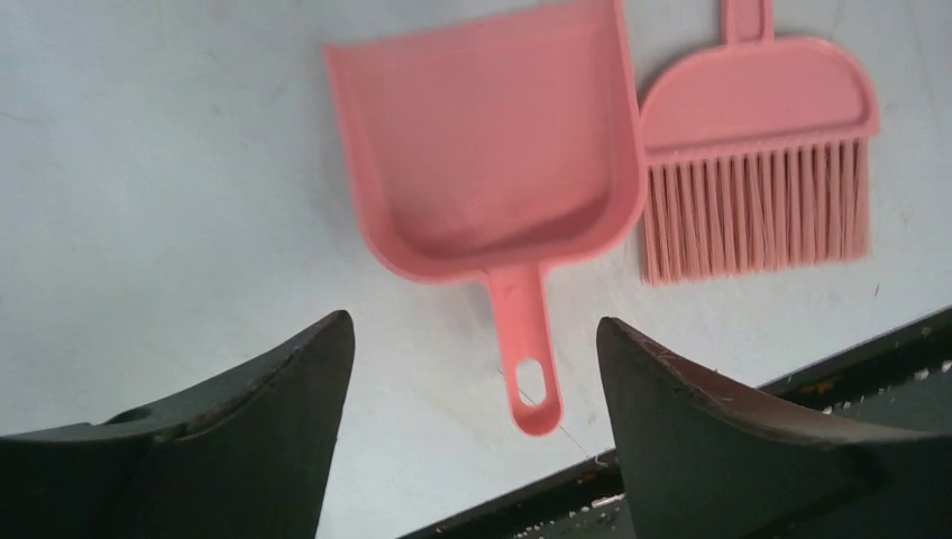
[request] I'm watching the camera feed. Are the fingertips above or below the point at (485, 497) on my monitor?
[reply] above
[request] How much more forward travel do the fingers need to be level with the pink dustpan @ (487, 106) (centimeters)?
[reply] 14.1
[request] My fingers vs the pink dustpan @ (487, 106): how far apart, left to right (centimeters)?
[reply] right 0.7
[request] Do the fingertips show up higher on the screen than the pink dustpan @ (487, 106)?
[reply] no
